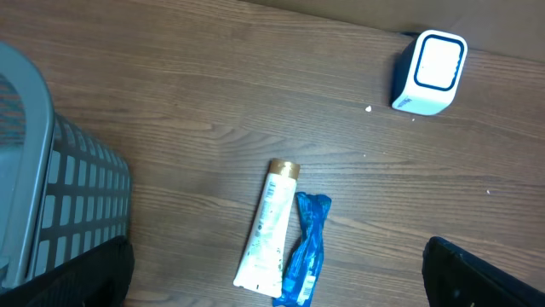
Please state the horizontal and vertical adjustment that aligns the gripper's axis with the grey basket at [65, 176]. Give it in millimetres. The in-plane displacement from the gripper axis to the grey basket at [65, 176] amounts to 183 millimetres to the left and 51 millimetres down.
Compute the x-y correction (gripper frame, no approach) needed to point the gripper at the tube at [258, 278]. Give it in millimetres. In gripper coordinates, pointing the fingers straight at the tube at [258, 278] calls for a shift of 24 millimetres to the left and 293 millimetres down.
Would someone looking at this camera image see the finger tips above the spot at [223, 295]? Yes.
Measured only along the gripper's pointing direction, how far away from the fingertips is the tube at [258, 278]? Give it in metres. Close to 0.23 metres.
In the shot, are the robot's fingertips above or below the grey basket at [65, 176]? In the shot, the robot's fingertips are below the grey basket at [65, 176].
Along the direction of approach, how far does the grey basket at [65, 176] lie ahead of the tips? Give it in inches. Roughly 5 inches ahead of the tips.
